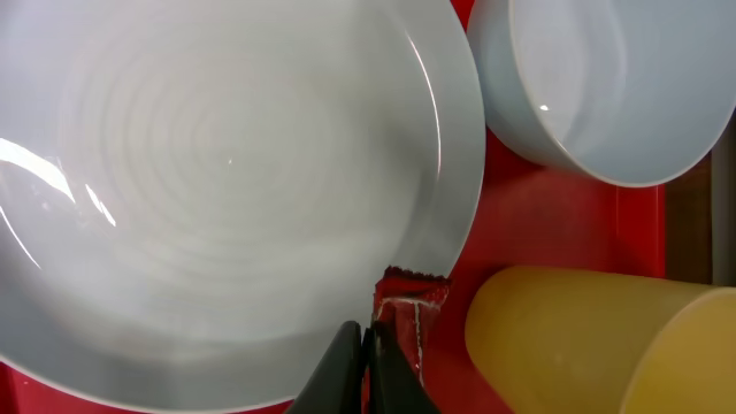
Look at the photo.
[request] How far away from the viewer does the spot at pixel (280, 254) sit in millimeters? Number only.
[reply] 142
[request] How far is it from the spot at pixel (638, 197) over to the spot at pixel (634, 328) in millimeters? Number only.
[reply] 125
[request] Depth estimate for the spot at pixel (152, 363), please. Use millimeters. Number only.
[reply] 128
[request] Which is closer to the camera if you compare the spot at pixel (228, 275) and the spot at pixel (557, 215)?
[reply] spot at pixel (228, 275)
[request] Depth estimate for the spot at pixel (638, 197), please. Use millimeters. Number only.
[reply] 193
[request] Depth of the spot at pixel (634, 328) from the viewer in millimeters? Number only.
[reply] 97
